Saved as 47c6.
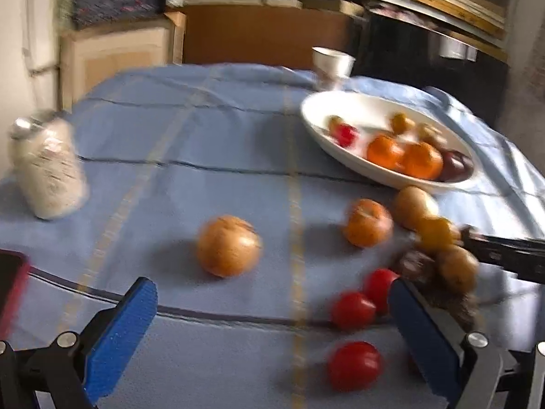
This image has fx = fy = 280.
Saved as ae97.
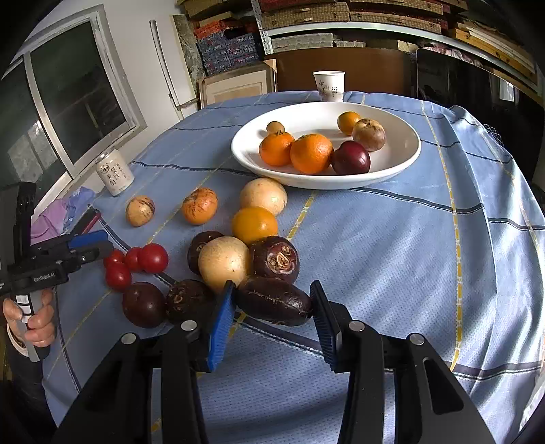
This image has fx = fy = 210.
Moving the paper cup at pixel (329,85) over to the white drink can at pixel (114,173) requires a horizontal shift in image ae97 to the left.
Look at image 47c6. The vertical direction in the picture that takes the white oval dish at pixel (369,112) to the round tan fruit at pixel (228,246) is down.
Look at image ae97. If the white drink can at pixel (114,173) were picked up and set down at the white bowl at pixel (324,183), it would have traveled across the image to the right.
